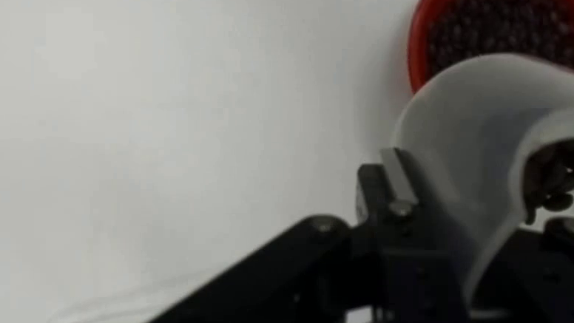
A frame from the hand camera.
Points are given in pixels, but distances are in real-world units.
**Please give distance of pixel (x=569, y=276) from pixel (x=473, y=192). Answer in a sentence.**
The segment joining pixel (x=569, y=276) and pixel (x=473, y=192) has a length of 1.3in.

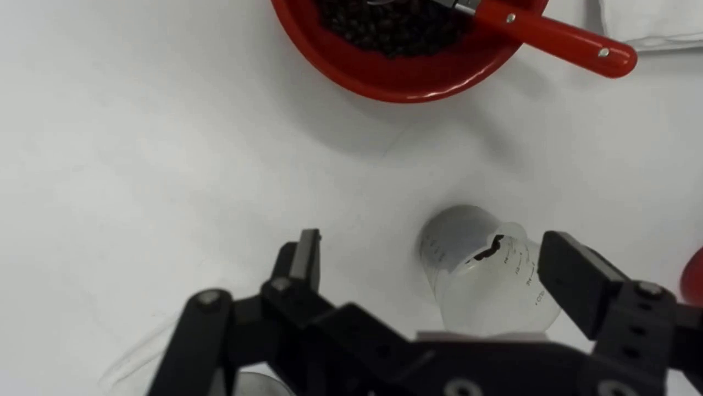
**Please give distance of pixel (x=251, y=163) from pixel (x=147, y=208). Answer in a sentence.**
The segment joining pixel (x=251, y=163) and pixel (x=147, y=208) has a length of 3.4in.

